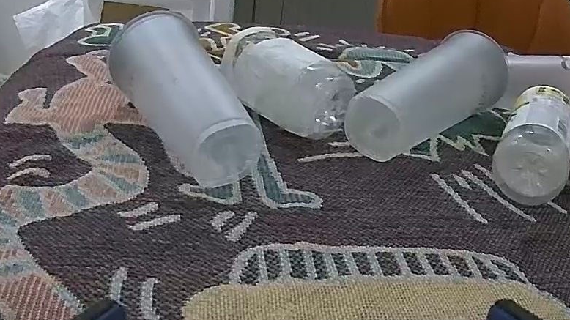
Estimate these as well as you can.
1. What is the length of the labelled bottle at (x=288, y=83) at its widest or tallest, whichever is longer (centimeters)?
11.2 centimeters.
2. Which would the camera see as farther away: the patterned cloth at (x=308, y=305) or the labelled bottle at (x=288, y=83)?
The labelled bottle.
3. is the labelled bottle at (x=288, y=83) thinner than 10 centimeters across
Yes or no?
Yes.
